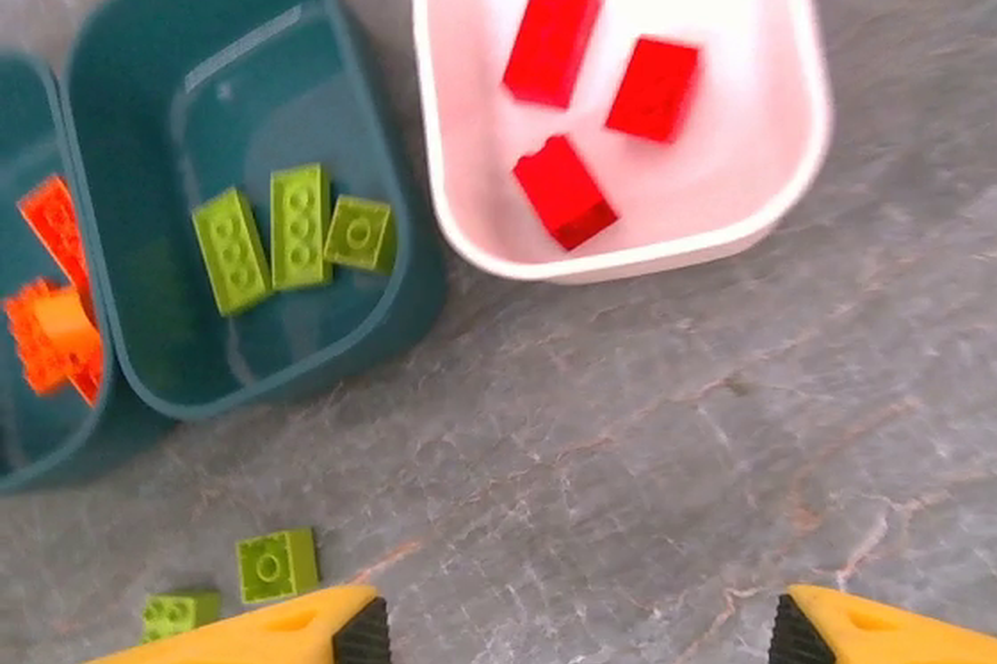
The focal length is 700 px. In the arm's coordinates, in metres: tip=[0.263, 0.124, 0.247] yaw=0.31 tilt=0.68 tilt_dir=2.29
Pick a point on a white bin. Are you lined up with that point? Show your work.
White bin: at (739, 184)
Where the gripper would land if it went straight down: (736, 511)
Gap right in the picture ≈ 0.007 m
Gap up in the picture ≈ 0.151 m
Picture right, in the arm's axes = (cos(yaw), sin(yaw)) = (cos(0.31), sin(0.31)) = (0.952, 0.305)
Picture up, in the arm's axes = (-sin(yaw), cos(yaw)) = (-0.305, 0.952)
Move = gap right × picture right + gap up × picture up = 0.007 × (0.952, 0.305) + 0.151 × (-0.305, 0.952) = (-0.039, 0.146) m
Target = tip + move = (0.263, 0.124) + (-0.039, 0.146) = (0.224, 0.270) m
Length of the move = √((-0.039)² + 0.146²) = 0.151 m
Lined up (within 0.02 m)? 0.151 ≥ 0.02, so no
